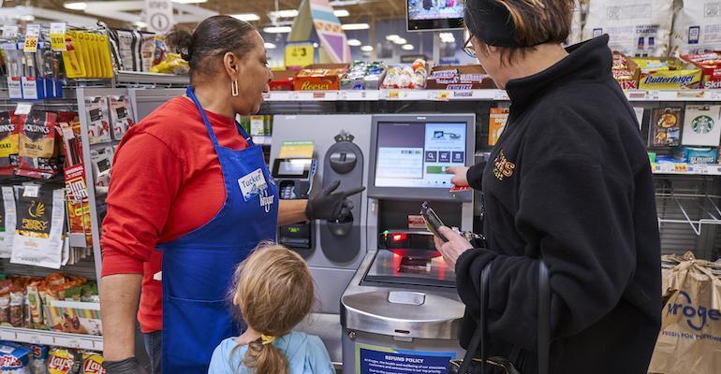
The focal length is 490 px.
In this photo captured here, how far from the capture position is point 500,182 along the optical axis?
1060 mm

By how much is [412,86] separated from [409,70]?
0.10m

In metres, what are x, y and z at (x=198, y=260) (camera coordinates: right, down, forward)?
(-0.47, 0.21, 1.41)

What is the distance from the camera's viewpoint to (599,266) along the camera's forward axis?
2.88ft

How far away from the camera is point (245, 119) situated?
272 centimetres

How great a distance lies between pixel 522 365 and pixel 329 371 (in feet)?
1.77

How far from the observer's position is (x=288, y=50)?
3.28m

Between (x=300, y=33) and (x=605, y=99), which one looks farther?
(x=300, y=33)

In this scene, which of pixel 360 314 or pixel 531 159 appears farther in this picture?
pixel 360 314

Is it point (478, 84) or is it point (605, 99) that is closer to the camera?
point (605, 99)

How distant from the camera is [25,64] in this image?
2141mm

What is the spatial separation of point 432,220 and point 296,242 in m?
0.91

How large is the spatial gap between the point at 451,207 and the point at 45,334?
2.06 metres

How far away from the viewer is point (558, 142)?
91 cm

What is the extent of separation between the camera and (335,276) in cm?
211

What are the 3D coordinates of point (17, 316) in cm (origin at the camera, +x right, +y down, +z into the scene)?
(-176, 67, 249)

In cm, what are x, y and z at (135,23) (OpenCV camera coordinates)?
(-734, -532, 1584)

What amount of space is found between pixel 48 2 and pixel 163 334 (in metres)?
14.3

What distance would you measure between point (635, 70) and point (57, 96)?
2.54m

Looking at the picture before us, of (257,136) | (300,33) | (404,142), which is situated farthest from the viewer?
(300,33)

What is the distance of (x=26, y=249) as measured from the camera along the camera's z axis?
2285 mm

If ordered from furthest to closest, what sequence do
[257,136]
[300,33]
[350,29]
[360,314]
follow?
[350,29], [300,33], [257,136], [360,314]

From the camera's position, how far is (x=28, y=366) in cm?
257
